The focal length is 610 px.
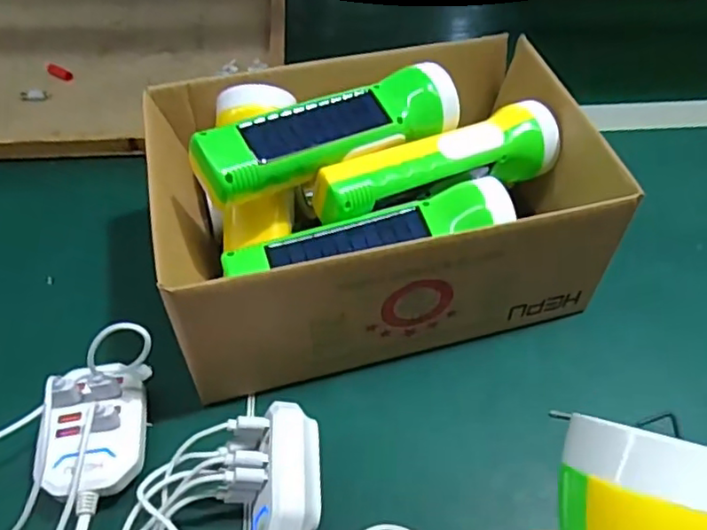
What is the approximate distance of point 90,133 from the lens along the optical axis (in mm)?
531

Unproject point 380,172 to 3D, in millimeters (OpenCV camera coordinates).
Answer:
(16, -55, 360)

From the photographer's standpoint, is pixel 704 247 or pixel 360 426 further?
pixel 704 247

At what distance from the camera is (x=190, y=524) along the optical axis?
33.0cm

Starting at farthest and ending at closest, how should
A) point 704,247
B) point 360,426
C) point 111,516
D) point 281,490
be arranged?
point 704,247 > point 360,426 > point 111,516 > point 281,490

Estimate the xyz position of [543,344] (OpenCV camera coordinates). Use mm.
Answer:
(130, 54, 408)

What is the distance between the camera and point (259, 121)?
0.348 m

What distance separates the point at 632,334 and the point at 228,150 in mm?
295

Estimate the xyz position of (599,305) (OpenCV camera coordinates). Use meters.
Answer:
(0.177, 0.029, 0.428)

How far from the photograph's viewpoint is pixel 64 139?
1.700 feet

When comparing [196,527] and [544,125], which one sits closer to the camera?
[196,527]

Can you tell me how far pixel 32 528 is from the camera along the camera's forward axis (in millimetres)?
332

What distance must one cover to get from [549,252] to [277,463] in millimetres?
193

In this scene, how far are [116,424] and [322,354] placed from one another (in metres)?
0.118

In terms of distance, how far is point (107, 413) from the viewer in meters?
0.327

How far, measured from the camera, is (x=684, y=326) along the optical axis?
415 millimetres

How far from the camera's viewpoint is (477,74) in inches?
18.47

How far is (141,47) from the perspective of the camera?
0.647 metres

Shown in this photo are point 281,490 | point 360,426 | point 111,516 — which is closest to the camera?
point 281,490

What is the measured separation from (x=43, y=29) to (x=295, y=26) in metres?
0.347

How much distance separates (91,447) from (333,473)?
12.9 centimetres

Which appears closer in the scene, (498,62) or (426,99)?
(426,99)
